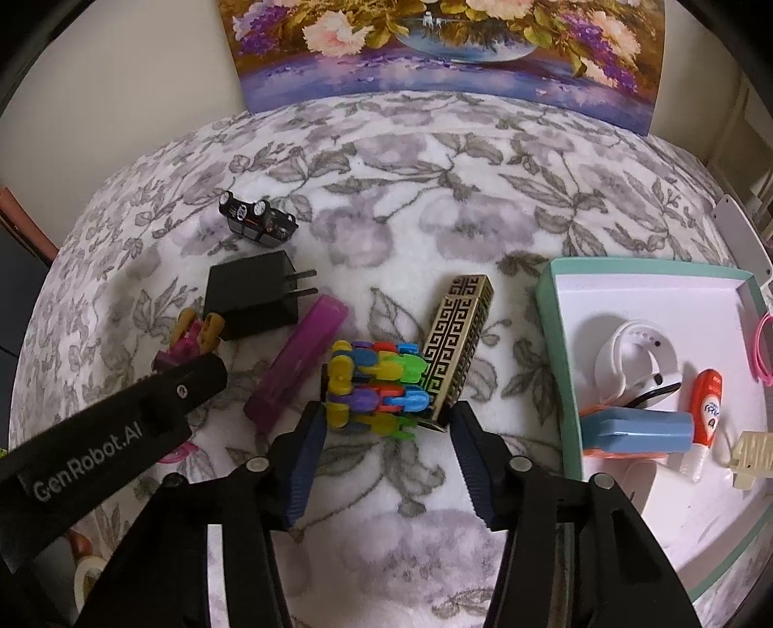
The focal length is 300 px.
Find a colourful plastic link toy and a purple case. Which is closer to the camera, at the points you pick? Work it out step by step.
Colourful plastic link toy: at (374, 393), depth ≈ 11.2 cm
Purple case: at (315, 332), depth ≈ 15.4 cm
Compare the depths: 11.2 < 15.4
Closer to the camera: colourful plastic link toy
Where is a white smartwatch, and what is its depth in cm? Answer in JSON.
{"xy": [616, 391], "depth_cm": 10.8}
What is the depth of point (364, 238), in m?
0.185
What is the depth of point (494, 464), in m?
0.075
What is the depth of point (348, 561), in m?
0.113
